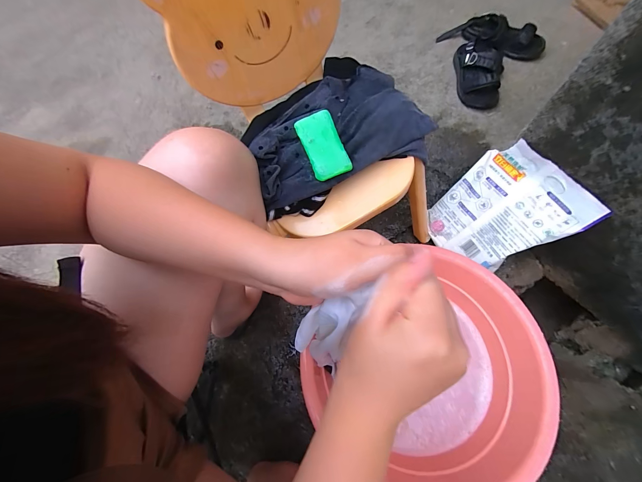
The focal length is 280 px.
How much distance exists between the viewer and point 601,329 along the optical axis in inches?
25.80

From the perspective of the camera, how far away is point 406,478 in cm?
46.9

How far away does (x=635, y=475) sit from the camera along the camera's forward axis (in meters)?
0.515

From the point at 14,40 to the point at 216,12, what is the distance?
1.218m

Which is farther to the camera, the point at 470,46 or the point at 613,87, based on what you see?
the point at 470,46

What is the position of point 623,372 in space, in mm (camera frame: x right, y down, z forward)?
(691, 300, 638)

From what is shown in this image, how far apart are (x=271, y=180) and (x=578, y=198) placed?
582mm

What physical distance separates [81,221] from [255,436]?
54.5cm

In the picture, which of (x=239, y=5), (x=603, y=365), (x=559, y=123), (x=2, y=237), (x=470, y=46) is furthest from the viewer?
(x=470, y=46)

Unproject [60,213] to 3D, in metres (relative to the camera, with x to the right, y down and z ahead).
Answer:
(-0.218, -0.023, 0.234)

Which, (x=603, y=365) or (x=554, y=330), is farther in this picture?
(x=554, y=330)

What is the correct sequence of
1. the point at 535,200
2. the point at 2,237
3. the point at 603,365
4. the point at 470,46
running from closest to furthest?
the point at 2,237
the point at 535,200
the point at 603,365
the point at 470,46

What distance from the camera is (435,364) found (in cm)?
15.7

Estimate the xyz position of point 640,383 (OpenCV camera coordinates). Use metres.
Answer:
(0.697, 0.311, 0.609)

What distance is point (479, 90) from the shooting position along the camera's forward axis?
737mm

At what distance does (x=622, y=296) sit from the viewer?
0.572 metres

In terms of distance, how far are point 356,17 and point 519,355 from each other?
1.067m

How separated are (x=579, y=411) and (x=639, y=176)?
0.476 meters

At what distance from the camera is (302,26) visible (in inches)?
17.71

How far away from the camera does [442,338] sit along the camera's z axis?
0.509 ft

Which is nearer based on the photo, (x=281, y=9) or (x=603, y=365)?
(x=281, y=9)

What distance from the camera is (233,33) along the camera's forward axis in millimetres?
412

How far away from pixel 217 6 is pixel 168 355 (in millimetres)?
474
